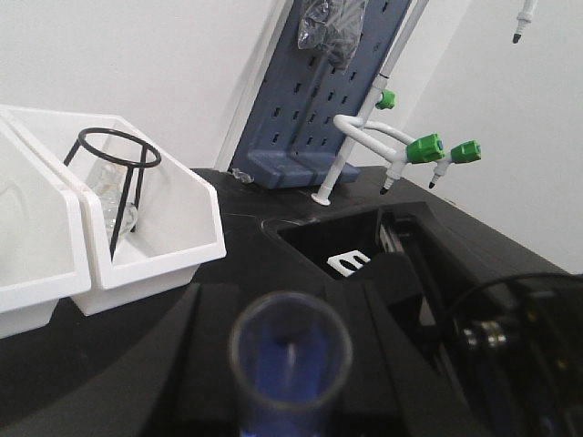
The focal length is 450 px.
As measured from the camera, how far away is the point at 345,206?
1.008 meters

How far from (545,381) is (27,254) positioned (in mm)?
374

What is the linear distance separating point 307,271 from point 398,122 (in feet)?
3.060

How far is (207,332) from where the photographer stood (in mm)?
95

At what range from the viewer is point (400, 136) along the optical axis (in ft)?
3.140

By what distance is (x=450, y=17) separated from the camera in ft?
4.341

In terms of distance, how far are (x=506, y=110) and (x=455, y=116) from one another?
145 mm

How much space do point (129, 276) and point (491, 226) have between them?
124.4 centimetres

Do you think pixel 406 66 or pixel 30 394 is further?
pixel 406 66

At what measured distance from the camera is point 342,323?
8.8cm

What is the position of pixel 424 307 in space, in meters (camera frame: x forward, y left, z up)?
(0.244, -0.077, -0.057)

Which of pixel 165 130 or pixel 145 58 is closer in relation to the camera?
pixel 145 58

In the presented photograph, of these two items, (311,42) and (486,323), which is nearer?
(486,323)

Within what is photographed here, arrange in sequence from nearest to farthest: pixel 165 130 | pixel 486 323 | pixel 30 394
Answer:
pixel 486 323 → pixel 30 394 → pixel 165 130

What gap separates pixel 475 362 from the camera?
194 mm

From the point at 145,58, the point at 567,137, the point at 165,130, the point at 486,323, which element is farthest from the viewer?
the point at 567,137

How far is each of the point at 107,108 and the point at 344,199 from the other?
578 mm

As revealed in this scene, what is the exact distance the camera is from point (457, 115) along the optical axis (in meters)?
1.400

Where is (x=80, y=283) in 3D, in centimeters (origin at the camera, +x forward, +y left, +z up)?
(36.0, 15.8, -6.4)

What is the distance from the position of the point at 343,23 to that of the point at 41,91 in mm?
497

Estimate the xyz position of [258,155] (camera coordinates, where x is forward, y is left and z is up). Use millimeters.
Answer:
(891, 43, 93)

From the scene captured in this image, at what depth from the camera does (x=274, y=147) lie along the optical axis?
0.954 meters

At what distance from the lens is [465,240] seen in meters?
1.154
